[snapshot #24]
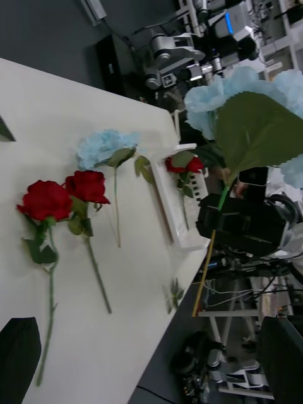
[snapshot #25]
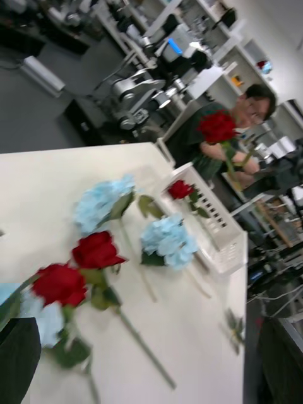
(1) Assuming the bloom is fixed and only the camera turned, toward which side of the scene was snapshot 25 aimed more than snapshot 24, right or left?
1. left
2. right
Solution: 1
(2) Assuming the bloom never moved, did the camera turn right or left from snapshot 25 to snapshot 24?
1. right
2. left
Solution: 1
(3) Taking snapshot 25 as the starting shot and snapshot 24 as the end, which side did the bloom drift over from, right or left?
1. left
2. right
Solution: 2
